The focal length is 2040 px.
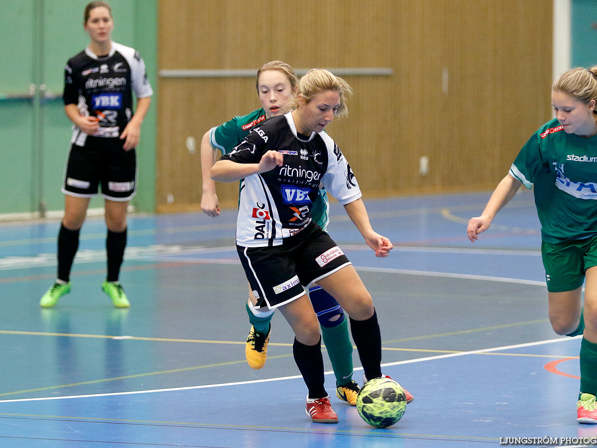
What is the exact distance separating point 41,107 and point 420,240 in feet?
20.1

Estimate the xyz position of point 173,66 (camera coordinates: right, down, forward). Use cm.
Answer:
(-177, -221, 2875)

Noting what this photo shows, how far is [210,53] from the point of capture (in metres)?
29.4

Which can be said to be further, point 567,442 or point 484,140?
point 484,140

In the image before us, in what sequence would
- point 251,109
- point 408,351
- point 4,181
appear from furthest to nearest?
1. point 251,109
2. point 4,181
3. point 408,351

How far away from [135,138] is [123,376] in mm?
4496

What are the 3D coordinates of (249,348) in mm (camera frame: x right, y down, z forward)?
(-236, 596, 9773)

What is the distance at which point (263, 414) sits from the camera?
8742mm

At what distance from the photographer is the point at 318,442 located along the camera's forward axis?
7816 mm

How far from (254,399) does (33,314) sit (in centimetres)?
488

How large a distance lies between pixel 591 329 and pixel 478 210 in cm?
2172

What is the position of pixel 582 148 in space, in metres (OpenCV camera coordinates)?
(1.21, -0.32, 8.71)

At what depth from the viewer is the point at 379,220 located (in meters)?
26.8

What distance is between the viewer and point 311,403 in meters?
8.55

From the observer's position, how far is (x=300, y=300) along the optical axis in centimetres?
845

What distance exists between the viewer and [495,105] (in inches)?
1542

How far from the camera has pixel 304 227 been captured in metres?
8.67

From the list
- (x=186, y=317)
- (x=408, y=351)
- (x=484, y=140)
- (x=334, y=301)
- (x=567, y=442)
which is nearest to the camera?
(x=567, y=442)

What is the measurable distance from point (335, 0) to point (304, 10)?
101cm

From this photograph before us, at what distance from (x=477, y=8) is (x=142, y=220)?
1289 centimetres

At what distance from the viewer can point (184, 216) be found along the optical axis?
28.2 metres

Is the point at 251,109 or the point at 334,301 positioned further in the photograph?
the point at 251,109

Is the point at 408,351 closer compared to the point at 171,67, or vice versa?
the point at 408,351
